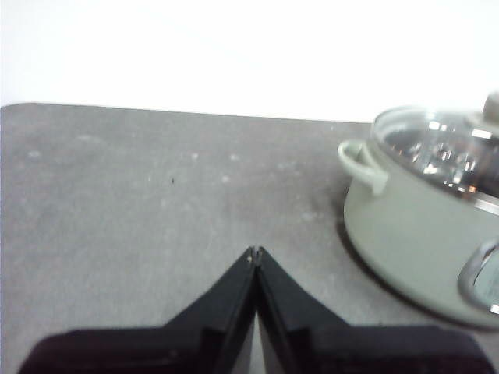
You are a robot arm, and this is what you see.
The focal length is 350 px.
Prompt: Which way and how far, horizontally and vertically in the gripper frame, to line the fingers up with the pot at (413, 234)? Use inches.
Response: right 5.6 inches; down 3.2 inches

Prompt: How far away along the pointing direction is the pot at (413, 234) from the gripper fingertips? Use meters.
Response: 0.171 meters

